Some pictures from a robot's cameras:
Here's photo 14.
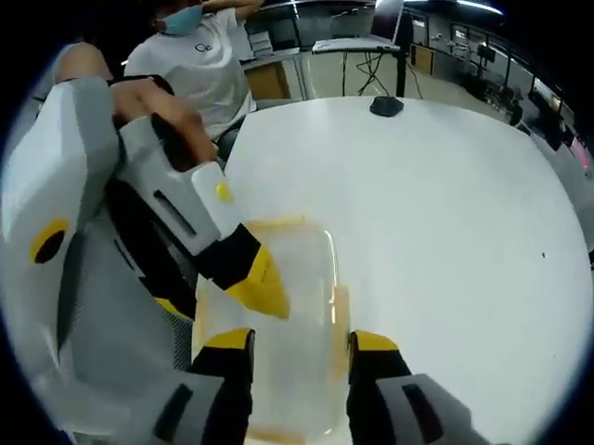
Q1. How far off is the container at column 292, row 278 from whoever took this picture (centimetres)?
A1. 21.3

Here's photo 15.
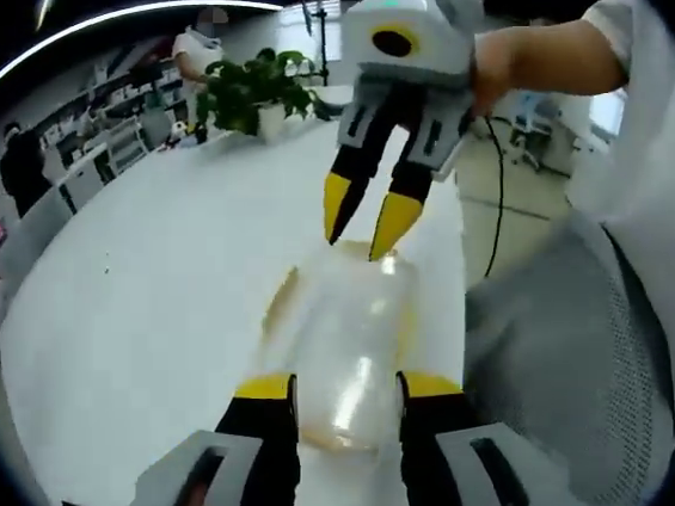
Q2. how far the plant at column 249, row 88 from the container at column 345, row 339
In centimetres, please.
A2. 63.8

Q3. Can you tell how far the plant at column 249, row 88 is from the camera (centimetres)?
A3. 53.2

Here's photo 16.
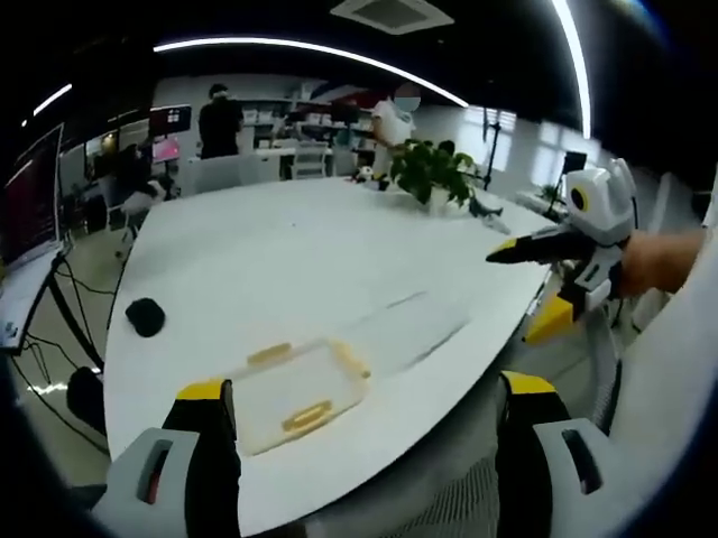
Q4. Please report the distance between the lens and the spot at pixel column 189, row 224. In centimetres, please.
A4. 59.2

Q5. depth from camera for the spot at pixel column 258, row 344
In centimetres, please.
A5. 29.9

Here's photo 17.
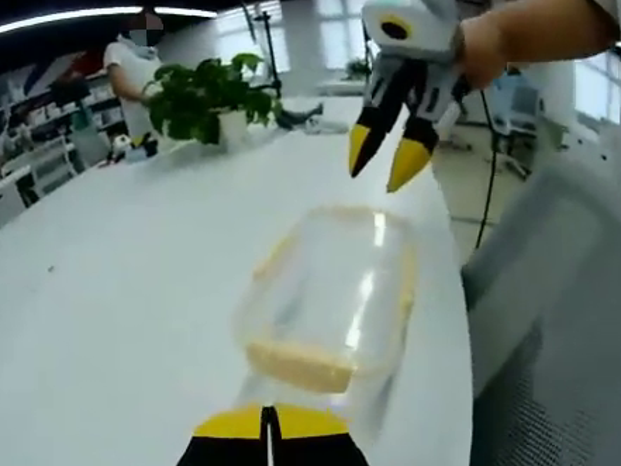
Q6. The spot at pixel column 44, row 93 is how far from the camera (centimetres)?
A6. 305.6

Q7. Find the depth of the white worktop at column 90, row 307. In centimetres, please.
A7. 28.1

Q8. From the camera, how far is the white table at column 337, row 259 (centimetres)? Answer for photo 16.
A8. 52.0

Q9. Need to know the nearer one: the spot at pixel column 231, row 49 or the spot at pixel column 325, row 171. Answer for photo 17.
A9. spot at pixel column 325, row 171

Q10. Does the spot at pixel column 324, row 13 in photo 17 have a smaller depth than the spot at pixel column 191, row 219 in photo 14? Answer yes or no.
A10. no

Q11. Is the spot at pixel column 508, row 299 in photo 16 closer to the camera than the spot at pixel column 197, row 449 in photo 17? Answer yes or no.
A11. no

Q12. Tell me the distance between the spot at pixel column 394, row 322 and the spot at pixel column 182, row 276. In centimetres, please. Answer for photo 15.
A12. 30.1

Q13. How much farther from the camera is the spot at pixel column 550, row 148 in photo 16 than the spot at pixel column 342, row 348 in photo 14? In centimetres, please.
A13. 322.0

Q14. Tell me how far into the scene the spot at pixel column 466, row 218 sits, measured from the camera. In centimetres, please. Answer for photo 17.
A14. 196.3

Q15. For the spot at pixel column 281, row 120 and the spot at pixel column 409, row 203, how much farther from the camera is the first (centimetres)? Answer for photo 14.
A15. 16.1

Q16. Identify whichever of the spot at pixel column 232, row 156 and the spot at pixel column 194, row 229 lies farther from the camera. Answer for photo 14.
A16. spot at pixel column 232, row 156

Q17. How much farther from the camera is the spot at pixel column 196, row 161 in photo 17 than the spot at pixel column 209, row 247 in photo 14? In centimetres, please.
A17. 66.3

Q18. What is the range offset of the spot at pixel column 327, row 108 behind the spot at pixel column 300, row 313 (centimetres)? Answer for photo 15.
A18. 53.1

